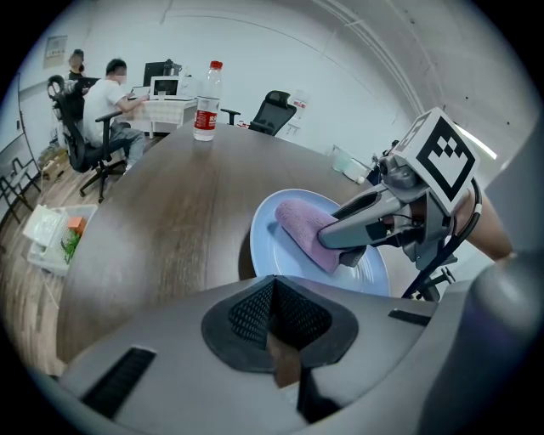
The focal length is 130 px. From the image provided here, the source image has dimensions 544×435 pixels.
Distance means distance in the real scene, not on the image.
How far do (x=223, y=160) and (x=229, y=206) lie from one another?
0.535ft

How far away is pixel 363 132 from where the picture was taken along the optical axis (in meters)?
2.30

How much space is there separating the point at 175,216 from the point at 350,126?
337.5cm

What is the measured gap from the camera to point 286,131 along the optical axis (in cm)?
223.5

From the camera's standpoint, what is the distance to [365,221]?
108 mm

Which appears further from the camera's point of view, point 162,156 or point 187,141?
point 187,141

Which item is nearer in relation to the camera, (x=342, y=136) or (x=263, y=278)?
(x=263, y=278)

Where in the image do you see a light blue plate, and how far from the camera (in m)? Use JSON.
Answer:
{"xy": [266, 237], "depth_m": 0.172}

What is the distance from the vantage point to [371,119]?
2.11m

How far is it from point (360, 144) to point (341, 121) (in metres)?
0.77

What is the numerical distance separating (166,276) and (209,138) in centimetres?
39.4

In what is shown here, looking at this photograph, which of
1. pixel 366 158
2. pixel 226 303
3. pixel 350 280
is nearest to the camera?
pixel 226 303

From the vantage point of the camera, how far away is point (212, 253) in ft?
0.47

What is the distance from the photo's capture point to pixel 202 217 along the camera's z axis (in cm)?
17.1

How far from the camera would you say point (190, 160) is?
25.1 centimetres

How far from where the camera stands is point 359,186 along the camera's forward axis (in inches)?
24.19

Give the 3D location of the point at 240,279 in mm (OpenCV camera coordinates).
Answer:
(-37, 75, 135)

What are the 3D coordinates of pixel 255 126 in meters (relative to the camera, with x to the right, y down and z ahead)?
(-0.161, -0.824, 1.049)

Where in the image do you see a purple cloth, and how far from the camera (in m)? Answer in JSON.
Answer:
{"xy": [303, 226], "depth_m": 0.160}
